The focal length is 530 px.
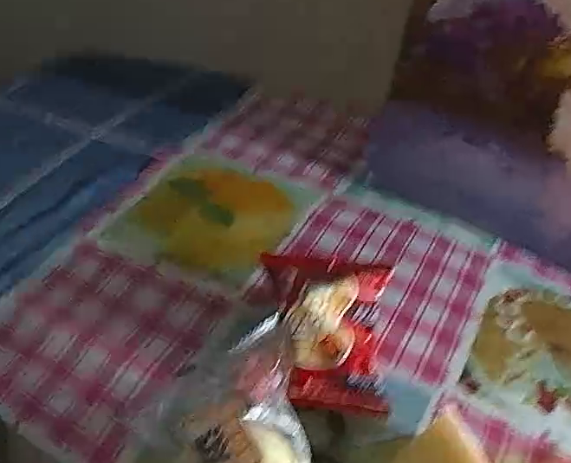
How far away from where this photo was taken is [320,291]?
0.803 ft

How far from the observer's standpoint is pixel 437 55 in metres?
0.333

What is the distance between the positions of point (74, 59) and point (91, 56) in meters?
0.021

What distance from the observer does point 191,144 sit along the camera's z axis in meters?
0.430

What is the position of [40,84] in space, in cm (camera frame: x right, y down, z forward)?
(-27.3, -18.2, 54.6)

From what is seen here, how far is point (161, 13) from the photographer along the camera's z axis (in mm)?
539

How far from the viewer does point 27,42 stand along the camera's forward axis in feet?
2.148

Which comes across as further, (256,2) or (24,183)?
(256,2)

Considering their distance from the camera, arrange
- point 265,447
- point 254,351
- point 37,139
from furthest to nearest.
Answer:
point 37,139 → point 254,351 → point 265,447

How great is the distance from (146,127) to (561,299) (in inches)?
14.05

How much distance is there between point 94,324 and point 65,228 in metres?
0.097

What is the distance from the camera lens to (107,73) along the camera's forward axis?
554mm

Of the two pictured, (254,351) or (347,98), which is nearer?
(254,351)

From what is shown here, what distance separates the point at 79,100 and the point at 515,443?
1.593ft

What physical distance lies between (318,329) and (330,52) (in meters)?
0.318

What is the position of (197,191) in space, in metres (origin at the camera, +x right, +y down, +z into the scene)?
(-0.063, -0.030, 0.380)

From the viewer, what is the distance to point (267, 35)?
49.5 centimetres

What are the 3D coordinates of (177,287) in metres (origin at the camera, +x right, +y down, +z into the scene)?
(-0.063, 0.032, 0.307)

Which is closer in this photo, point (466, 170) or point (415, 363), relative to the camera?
point (415, 363)

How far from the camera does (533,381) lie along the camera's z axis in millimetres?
263

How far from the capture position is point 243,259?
1.072 ft

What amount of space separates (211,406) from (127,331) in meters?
0.107

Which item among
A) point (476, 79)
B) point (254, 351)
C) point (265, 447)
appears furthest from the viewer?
point (476, 79)
